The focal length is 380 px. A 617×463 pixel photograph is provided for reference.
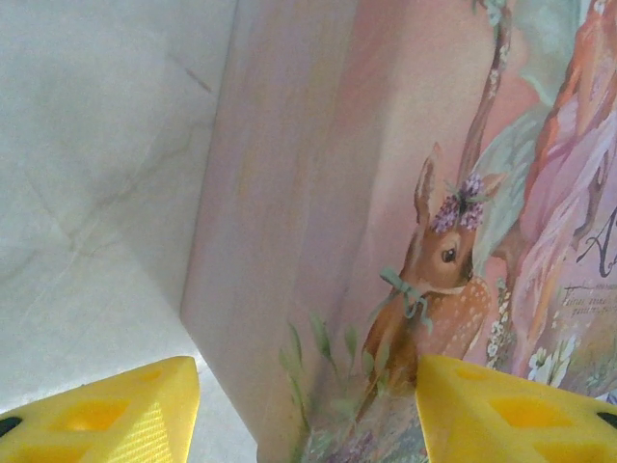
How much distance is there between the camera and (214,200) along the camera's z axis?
0.125 m

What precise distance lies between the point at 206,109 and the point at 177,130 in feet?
0.041

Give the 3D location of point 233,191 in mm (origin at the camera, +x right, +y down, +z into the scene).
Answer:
(-21, -12, 113)

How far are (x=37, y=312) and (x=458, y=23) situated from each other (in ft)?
0.458

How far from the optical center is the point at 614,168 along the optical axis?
0.123 meters

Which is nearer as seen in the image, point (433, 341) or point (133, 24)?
point (433, 341)

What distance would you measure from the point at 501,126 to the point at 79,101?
115mm

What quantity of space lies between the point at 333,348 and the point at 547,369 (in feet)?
0.358

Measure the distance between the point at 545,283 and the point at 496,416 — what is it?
7.1 cm

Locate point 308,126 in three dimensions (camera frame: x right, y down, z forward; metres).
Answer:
(0.001, -0.023, 0.082)

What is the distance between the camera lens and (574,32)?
0.292ft

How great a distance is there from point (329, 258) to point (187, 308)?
3.33 inches

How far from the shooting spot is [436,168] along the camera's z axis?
7.5 cm

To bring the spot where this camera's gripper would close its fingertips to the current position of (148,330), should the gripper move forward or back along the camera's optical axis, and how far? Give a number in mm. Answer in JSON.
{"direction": "forward", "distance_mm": 49}

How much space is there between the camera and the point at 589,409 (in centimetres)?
6.5

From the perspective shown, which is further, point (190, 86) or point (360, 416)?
point (190, 86)

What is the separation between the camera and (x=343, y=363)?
77 millimetres

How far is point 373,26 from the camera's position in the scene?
0.066 meters

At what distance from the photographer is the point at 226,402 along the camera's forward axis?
17.0cm

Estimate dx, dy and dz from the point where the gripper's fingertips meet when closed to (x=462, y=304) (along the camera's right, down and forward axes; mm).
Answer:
(39, -17, 1)

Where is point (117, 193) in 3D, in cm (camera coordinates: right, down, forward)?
(-6.1, -1.3, 12.3)

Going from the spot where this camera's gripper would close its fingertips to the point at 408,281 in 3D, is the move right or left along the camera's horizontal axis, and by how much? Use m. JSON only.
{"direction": "right", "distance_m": 0.021}

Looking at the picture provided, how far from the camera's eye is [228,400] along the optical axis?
171 mm

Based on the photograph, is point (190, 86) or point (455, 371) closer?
point (455, 371)

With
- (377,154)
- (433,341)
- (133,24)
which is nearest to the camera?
(377,154)

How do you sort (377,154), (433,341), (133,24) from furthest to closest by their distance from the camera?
(133,24), (433,341), (377,154)

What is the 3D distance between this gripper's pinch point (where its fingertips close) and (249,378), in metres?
0.015
